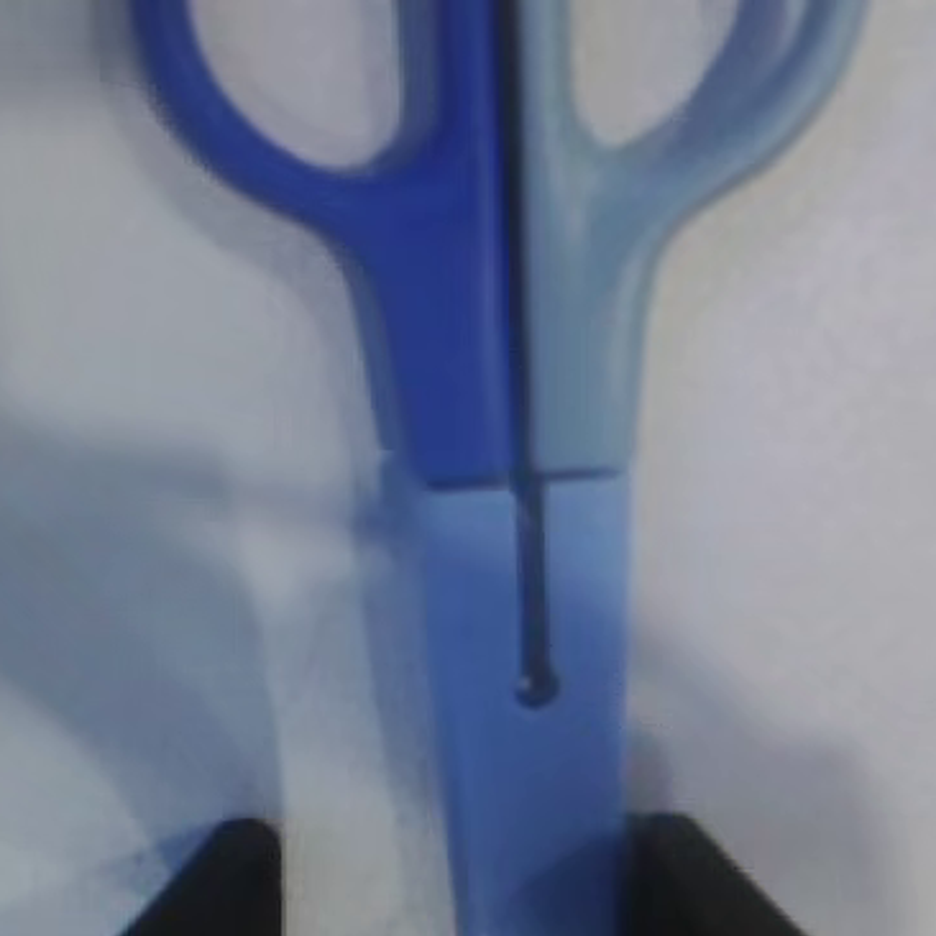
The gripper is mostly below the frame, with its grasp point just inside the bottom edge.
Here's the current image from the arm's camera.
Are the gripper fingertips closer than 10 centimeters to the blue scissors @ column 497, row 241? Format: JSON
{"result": true}
